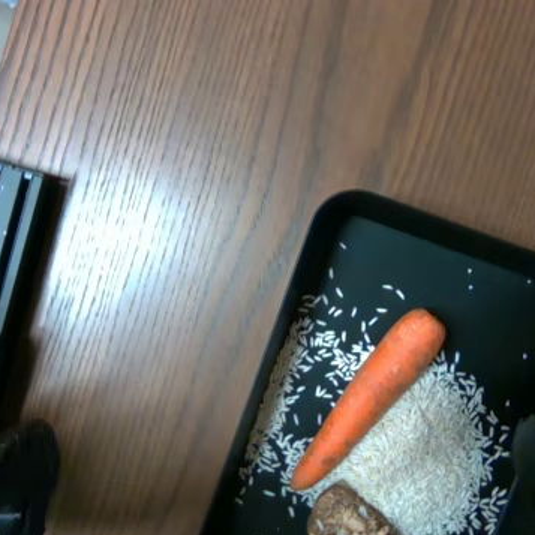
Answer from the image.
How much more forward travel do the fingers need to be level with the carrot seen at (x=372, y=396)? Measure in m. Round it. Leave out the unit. 0.15
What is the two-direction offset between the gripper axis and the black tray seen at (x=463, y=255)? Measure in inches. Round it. right 4, down 2
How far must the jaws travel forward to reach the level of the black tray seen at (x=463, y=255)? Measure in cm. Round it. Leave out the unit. 20
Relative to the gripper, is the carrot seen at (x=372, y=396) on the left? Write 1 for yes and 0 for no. 0
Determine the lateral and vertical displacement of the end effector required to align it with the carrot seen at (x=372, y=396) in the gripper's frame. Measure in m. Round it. right 0.05, down 0.12
